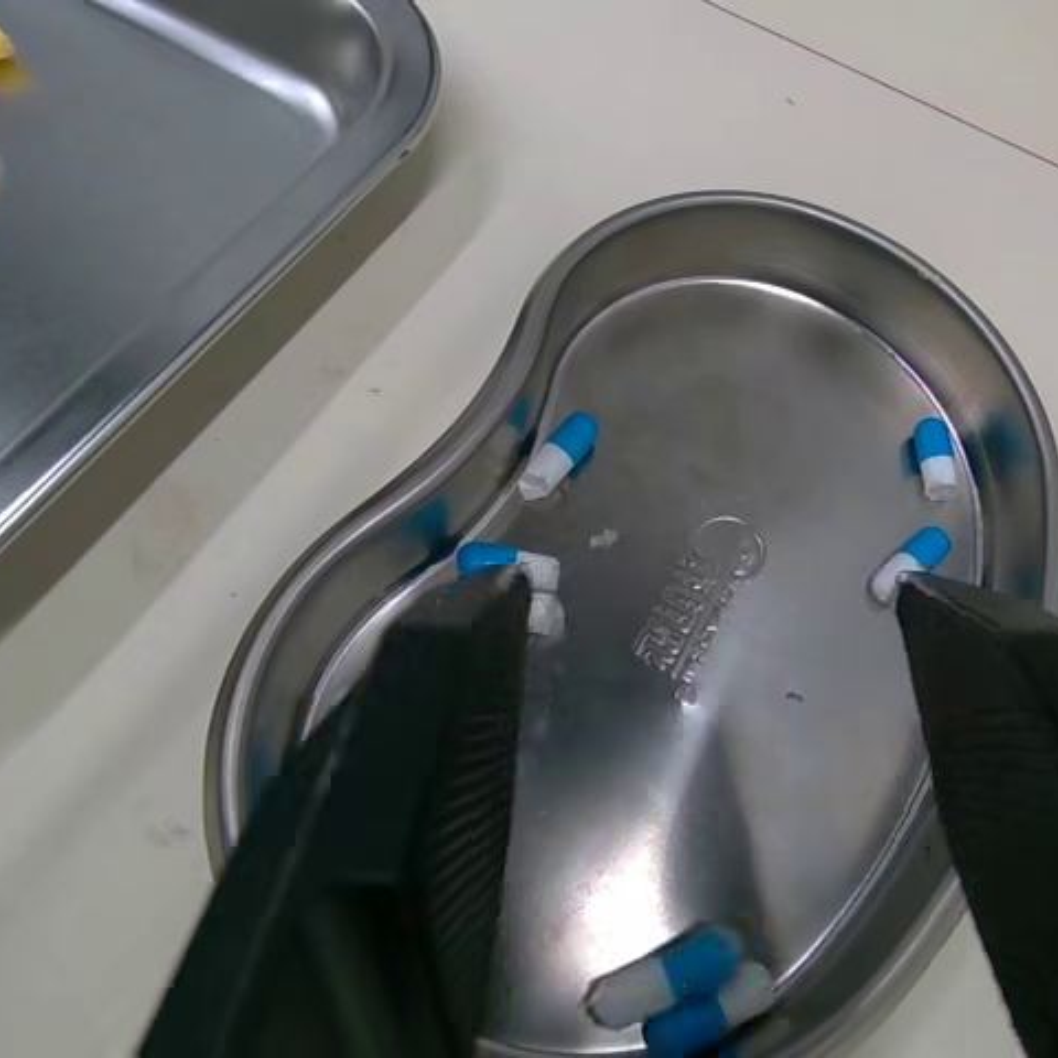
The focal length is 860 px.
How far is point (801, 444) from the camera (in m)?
0.185
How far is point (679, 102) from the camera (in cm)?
23.0
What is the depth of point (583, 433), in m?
0.173
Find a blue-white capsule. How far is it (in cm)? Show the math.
Location: (699, 959)
Endpoints: (589, 1012), (741, 947)
Span in pixels = sqrt((741 - 589)^2 + (1012 - 947)^2) = 165 px
Real span ≈ 2.6 cm
Depth = focal length * real span / span in pixels = 860 * 2.6 / 165 = 13.6 cm
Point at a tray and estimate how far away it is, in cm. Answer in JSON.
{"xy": [759, 351], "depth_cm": 19.4}
